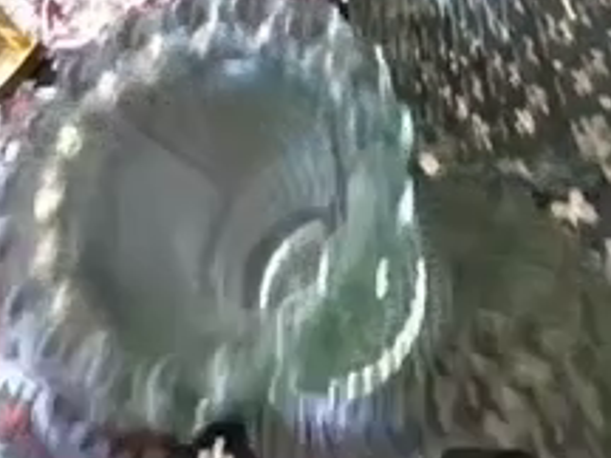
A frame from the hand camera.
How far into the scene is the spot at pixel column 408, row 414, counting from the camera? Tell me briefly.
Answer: Somewhere near 11.4 cm.
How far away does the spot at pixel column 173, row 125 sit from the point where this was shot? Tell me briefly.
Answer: 12.2 cm.
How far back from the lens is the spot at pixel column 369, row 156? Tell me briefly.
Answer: Roughly 11.5 cm.
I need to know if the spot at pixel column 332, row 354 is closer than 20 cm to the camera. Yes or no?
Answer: Yes.
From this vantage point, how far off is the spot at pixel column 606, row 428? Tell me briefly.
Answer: Roughly 12.2 cm from the viewpoint.
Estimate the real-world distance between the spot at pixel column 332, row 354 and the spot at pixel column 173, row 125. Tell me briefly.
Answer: It's about 3.6 cm.
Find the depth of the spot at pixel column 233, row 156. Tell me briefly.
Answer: Estimated at 12.1 cm.
